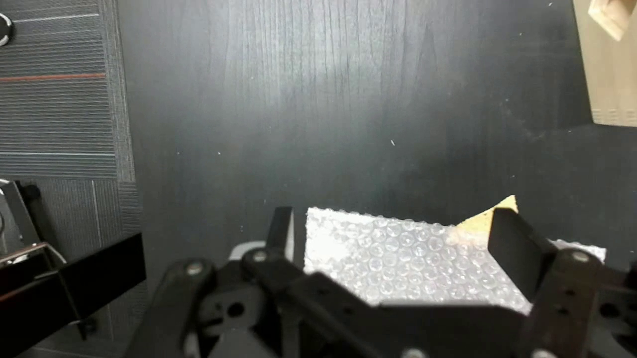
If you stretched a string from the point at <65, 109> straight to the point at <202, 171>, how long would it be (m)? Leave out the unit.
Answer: 1.21
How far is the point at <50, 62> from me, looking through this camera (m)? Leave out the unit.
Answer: 1.21
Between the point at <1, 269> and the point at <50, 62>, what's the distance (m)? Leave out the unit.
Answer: 0.68
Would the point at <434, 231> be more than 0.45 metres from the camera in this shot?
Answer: no
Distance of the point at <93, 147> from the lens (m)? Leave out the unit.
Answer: 1.24
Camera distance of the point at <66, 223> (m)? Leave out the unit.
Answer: 1.30
